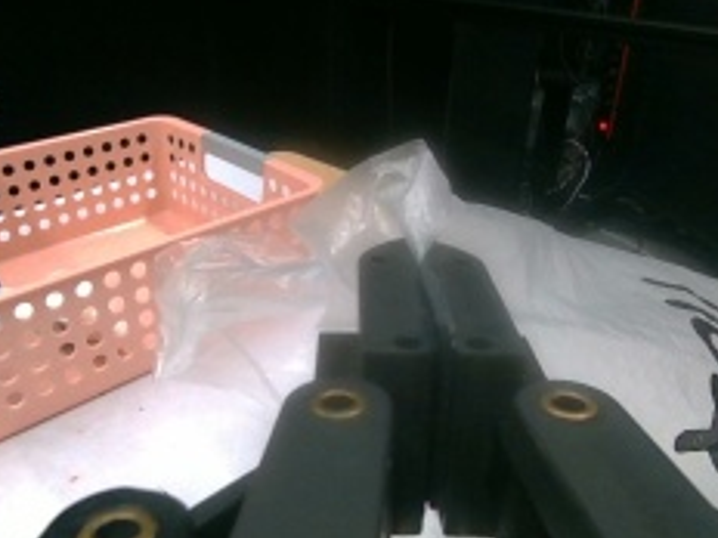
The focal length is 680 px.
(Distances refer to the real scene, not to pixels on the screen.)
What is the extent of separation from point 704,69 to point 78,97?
1454 mm

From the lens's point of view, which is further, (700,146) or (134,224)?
(700,146)

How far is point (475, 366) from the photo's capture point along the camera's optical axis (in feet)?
0.259

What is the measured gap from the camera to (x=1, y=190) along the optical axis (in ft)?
1.557

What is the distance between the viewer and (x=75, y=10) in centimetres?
106.7

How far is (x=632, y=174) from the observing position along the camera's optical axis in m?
1.945

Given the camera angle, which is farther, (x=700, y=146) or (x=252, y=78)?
(x=700, y=146)

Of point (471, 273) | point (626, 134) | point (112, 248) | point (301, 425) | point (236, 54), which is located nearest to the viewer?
point (301, 425)

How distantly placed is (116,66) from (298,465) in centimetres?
121.3

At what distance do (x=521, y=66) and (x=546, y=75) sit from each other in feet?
0.431

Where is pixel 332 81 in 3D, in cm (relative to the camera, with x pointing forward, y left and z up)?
(147.5, 5.7, 40.8)

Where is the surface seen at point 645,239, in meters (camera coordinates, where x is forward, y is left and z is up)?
(1.896, -0.809, 0.083)

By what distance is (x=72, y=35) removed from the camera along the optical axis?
3.535ft

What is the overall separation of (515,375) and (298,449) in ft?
0.095

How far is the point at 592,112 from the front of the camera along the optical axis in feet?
6.275

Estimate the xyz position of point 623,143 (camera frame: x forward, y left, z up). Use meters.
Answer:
(1.936, -0.762, 0.361)

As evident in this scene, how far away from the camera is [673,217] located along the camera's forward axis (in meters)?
1.852

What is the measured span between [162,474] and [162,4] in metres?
1.051

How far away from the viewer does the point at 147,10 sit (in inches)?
45.47

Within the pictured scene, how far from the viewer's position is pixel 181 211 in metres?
0.553

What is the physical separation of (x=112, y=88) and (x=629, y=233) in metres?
1.437

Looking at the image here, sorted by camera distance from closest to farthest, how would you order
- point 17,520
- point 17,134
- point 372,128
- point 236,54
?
point 17,520
point 17,134
point 236,54
point 372,128

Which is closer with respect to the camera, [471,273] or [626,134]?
[471,273]
